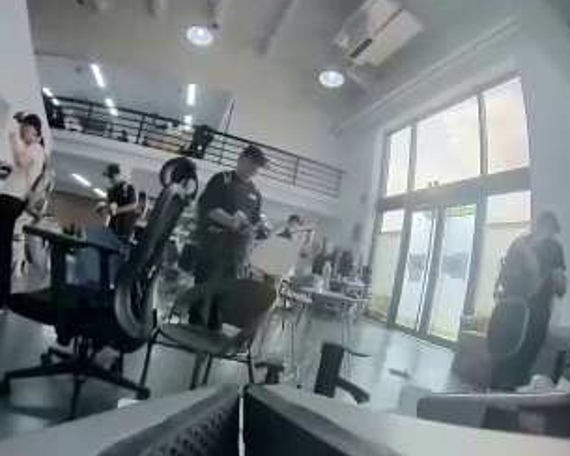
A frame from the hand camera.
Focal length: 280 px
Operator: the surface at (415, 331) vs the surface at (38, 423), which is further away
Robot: The surface at (415, 331) is farther.
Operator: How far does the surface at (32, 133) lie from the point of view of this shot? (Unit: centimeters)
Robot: 163 cm, roughly.
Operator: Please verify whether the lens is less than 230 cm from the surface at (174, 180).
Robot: Yep
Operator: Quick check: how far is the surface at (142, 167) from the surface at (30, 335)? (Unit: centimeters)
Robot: Straight line: 473 cm.
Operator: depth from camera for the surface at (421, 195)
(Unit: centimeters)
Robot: Close to 516 cm.
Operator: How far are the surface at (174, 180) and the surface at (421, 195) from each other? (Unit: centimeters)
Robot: About 510 cm, straight-line.
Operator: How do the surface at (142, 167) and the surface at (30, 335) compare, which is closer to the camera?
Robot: The surface at (30, 335) is closer to the camera.
